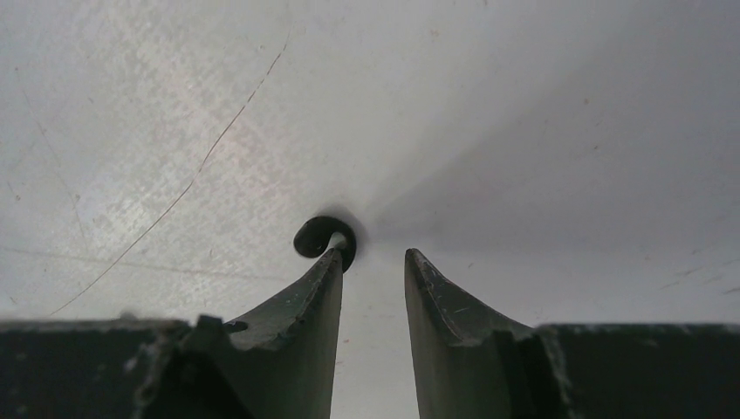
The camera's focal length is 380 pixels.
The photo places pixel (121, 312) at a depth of 21.6 cm.
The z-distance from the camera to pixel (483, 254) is 15.3 cm.
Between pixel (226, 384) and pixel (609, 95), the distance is 13.1 cm.
